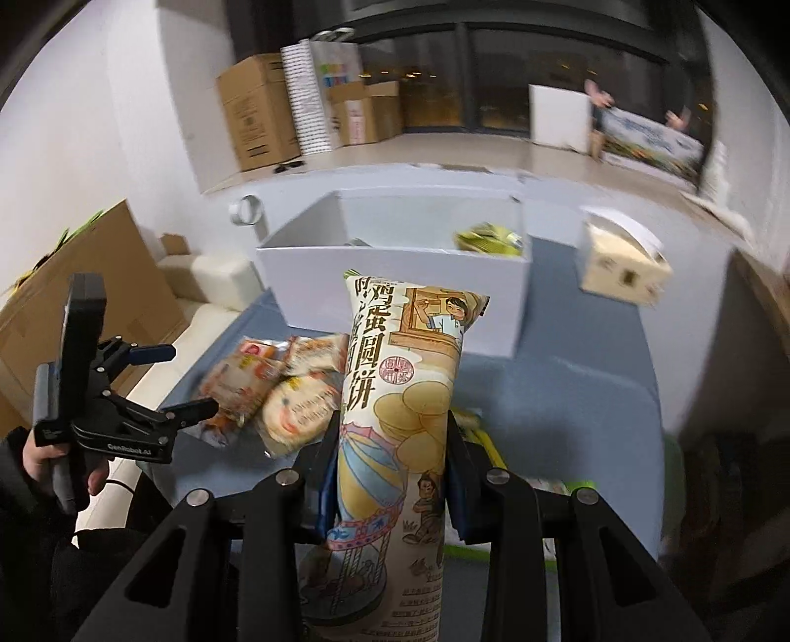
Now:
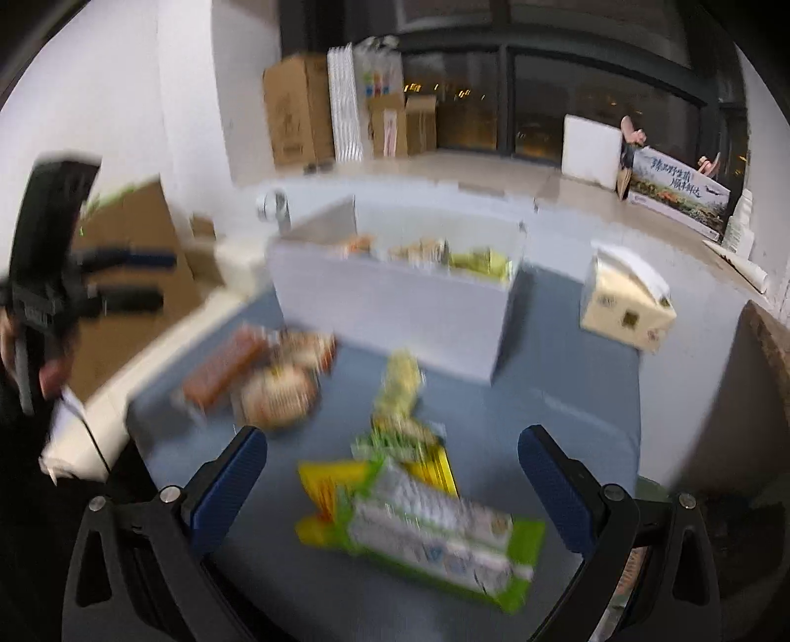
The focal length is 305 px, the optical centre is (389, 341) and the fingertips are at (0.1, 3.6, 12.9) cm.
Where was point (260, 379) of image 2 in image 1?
[279, 392]
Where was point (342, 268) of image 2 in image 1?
[343, 263]
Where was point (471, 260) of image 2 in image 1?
[477, 239]
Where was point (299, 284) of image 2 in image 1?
[300, 287]
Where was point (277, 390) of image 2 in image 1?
[300, 400]
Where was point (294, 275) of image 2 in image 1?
[292, 277]
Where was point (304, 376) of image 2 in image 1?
[324, 380]
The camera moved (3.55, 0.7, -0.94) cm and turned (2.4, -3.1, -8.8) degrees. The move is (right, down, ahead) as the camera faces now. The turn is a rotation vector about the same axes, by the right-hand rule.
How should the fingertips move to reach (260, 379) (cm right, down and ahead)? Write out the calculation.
Match in image 1: (279, 392)
Lens distortion: too large to triangulate
Estimated depth ≈ 30.7 cm
Right of the camera ≈ -13.9 cm
Down from the camera ≈ 4.0 cm
From the fingertips = (right, down, depth) − fingertips = (-13.9, 4.0, 30.7) − (0.1, 3.6, 12.9) = (-14.0, 0.4, 17.8) cm
Is that point where the fingertips would close? no
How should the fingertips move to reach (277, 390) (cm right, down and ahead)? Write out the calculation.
Match in image 1: (300, 400)
Lens distortion: too large to triangulate
Estimated depth ≈ 28.8 cm
Right of the camera ≈ -11.2 cm
Down from the camera ≈ 4.9 cm
From the fingertips = (right, down, depth) − fingertips = (-11.2, 4.9, 28.8) − (0.1, 3.6, 12.9) = (-11.3, 1.3, 15.9) cm
Is that point where the fingertips would close? no
